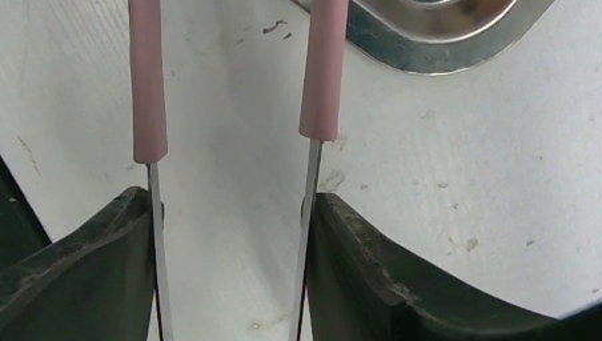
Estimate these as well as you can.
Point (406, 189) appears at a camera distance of 222 mm.
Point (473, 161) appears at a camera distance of 220 mm.
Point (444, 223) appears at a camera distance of 231 mm.
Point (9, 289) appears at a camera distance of 77 mm.
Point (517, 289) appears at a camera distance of 250 mm.
